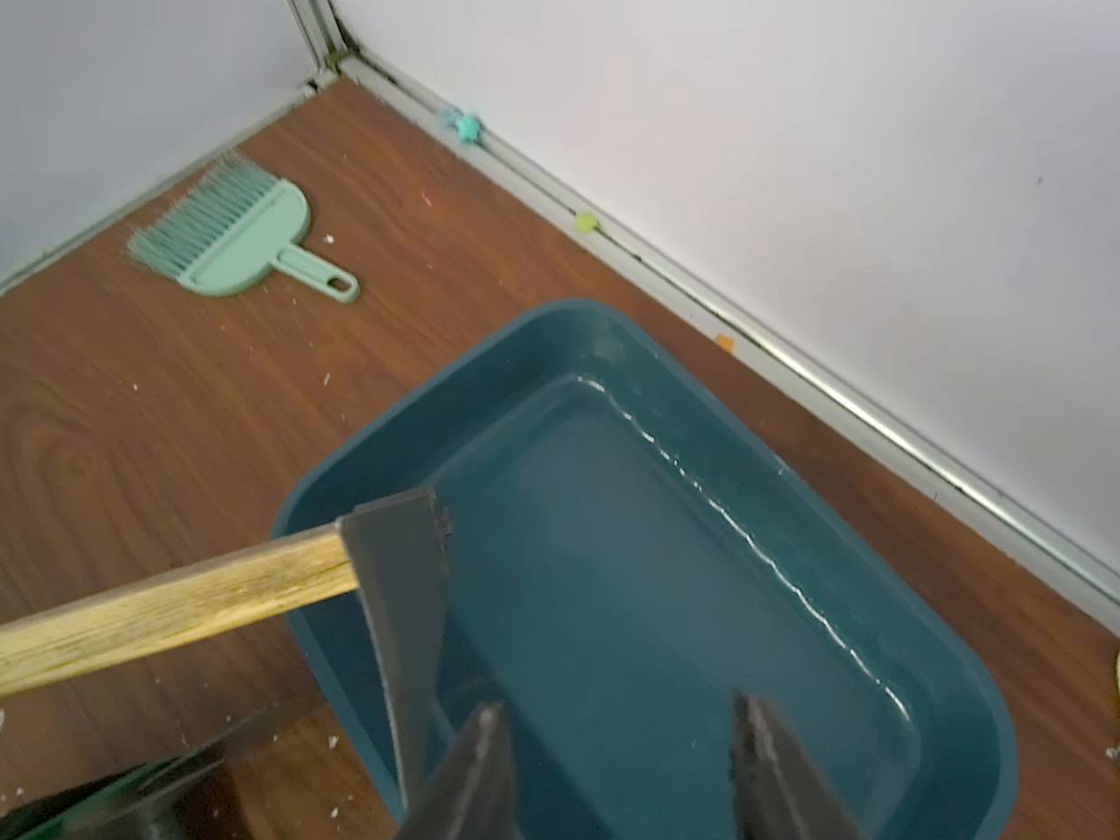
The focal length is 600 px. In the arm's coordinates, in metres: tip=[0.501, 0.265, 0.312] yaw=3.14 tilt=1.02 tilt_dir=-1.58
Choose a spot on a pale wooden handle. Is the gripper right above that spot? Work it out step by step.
Pale wooden handle: at (203, 600)
Going straight down, the gripper lands at: (611, 785)
Offset right in the picture ≈ -0.141 m
Offset up in the picture ≈ 0.045 m
Picture right, in the arm's axes = (cos(yaw), sin(yaw)) = (cos(3.14), sin(3.14)) = (-1.000, 0.002)
Picture up, in the arm's axes = (-sin(yaw), cos(yaw)) = (-0.002, -1.000)
Move = offset right × picture right + offset up × picture up = -0.141 × (-1.000, 0.002) + 0.045 × (-0.002, -1.000) = (0.141, -0.045) m
Goal = tip + move = (0.501, 0.265) + (0.141, -0.045) = (0.642, 0.220) m
Length of the move = √(0.141² + (-0.045)²) = 0.148 m
Lined up (within 0.02 m)? 0.148 ≥ 0.02, so no
